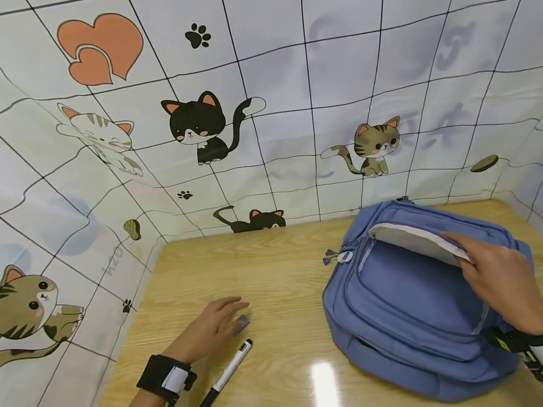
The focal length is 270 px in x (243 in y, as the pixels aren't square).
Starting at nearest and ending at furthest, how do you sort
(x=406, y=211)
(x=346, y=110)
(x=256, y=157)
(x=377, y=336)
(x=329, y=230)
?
(x=377, y=336)
(x=346, y=110)
(x=256, y=157)
(x=406, y=211)
(x=329, y=230)

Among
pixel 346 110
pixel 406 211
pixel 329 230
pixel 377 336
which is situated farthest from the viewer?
pixel 329 230

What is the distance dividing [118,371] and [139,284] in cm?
20.7

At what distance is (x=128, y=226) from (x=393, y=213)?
654 millimetres

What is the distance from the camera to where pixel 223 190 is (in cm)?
66.1

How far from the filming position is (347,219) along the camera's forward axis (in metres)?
0.77

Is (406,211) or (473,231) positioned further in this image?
(406,211)

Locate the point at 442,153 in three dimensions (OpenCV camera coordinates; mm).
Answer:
(407, -132, 628)

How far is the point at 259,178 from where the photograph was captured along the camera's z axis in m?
0.65

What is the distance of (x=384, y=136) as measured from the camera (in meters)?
0.59

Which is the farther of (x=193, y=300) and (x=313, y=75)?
(x=193, y=300)

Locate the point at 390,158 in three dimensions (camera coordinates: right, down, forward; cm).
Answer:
(28.8, -12.1, 64.4)

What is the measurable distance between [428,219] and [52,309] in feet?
2.49

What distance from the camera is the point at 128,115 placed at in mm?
467

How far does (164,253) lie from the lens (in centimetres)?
81.1

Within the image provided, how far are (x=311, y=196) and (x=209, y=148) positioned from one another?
0.30 m

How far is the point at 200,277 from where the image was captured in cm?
71.7

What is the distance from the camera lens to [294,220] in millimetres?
790

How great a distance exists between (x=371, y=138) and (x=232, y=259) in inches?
19.47

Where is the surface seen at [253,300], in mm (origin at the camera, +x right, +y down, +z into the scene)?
(-43, 254, 631)

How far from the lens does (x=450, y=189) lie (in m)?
0.71

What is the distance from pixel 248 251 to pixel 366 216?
13.40 inches

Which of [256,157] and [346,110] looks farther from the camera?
[256,157]
